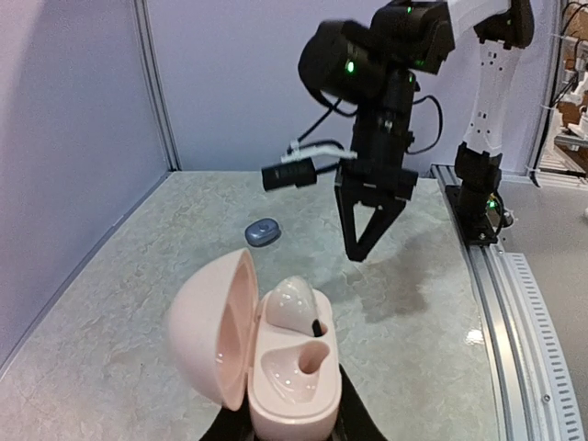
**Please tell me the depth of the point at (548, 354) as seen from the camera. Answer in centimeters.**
About 30 centimeters from the camera.

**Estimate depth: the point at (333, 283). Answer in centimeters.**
The camera is 46 centimeters from the point at (333, 283).

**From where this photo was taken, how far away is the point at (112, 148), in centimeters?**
64 centimeters.

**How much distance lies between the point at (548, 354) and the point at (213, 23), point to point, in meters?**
The distance is about 0.92 meters.

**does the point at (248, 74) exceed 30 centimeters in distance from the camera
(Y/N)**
Y

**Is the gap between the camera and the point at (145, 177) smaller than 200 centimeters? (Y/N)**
Y

